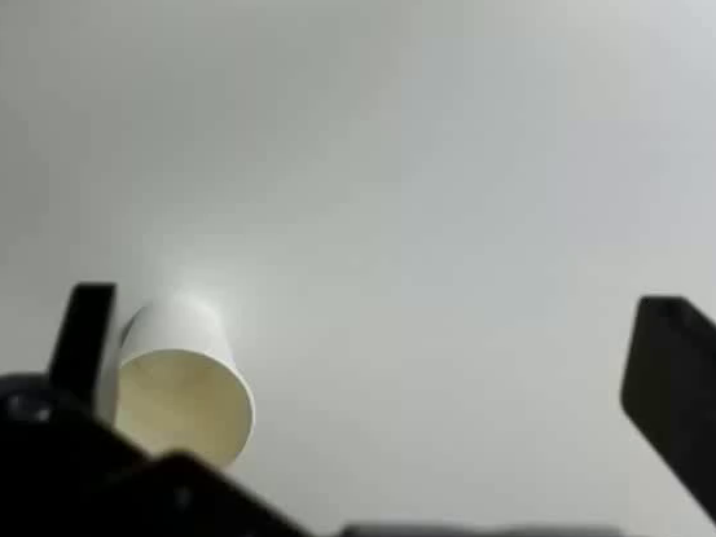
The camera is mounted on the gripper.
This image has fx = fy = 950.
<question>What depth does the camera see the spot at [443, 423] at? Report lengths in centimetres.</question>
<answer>around 67.0 cm</answer>
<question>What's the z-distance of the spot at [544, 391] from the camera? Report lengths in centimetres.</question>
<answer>around 67.3 cm</answer>
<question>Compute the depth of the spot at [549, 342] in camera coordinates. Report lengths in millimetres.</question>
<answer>around 660 mm</answer>
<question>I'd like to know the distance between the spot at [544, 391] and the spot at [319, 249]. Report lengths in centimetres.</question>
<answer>around 18.6 cm</answer>
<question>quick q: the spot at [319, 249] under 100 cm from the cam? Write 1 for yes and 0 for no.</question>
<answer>1</answer>
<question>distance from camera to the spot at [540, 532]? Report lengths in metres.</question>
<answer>around 0.714 m</answer>
